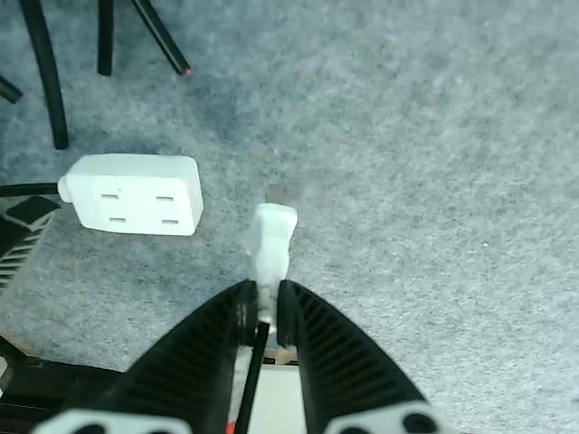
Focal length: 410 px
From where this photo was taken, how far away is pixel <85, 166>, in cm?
About 16.0 centimeters from the camera.
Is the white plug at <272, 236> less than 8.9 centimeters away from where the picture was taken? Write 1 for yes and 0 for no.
0
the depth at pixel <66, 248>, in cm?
Roughly 20.3 centimeters from the viewpoint.
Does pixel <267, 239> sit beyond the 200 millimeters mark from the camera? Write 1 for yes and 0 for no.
0
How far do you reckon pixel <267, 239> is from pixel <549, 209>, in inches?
approx 5.2 inches
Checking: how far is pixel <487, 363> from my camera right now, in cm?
Close to 25.4 centimeters.
